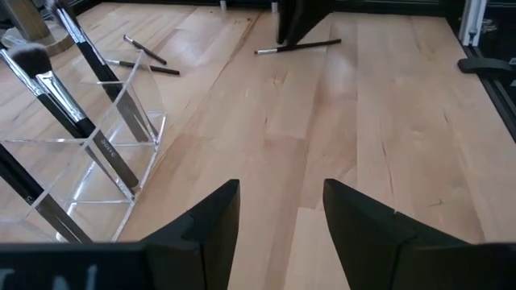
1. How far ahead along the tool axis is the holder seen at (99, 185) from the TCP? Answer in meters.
about 0.12 m
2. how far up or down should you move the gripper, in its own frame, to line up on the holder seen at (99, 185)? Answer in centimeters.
6 cm down
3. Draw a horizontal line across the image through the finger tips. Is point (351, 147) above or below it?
above
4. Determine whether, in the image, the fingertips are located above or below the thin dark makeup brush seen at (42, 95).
below
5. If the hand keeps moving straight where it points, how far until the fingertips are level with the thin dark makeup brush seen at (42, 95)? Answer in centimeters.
about 11 cm
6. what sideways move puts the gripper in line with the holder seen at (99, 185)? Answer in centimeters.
16 cm to the left
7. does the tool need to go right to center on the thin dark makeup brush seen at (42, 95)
no
